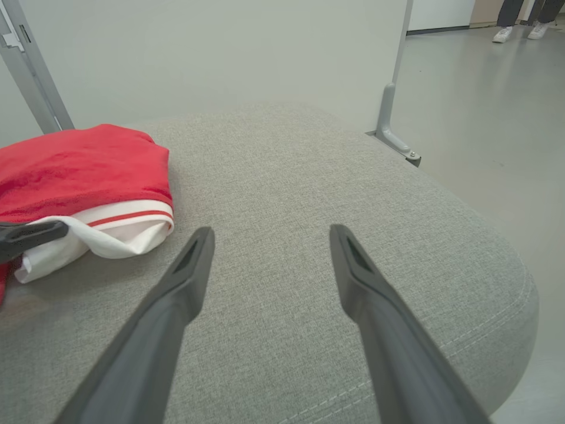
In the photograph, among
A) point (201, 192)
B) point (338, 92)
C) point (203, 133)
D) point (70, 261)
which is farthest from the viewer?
point (338, 92)

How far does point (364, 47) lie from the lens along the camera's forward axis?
0.874 meters

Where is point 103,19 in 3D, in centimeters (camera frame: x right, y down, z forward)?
(-39.3, -42.7, 59.8)

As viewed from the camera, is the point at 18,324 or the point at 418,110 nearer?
the point at 18,324

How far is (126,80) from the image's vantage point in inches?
26.89

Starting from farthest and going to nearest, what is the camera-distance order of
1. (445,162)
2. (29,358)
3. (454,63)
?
(454,63), (445,162), (29,358)

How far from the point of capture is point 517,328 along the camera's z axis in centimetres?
22.7

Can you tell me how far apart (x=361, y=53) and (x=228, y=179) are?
30.64 inches

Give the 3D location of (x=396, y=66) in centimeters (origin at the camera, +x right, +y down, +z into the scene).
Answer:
(37.1, -47.2, 96.5)

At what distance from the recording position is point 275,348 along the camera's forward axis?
0.188m

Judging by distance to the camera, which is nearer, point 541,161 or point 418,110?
point 541,161

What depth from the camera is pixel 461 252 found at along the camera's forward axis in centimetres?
25.2

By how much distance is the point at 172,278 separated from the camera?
0.260 ft

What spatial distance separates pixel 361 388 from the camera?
0.183 metres

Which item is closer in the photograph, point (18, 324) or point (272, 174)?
point (18, 324)

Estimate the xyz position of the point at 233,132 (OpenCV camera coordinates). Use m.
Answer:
(-0.068, -0.110, 0.399)

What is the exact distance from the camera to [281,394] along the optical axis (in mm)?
175

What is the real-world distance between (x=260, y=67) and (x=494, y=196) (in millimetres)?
816

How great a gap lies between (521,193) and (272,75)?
34.97 inches

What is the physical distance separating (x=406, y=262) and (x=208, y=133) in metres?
0.295

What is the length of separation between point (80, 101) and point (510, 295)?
2.848 ft

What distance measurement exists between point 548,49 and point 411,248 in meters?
3.397

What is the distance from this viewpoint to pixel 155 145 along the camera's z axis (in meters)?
0.283
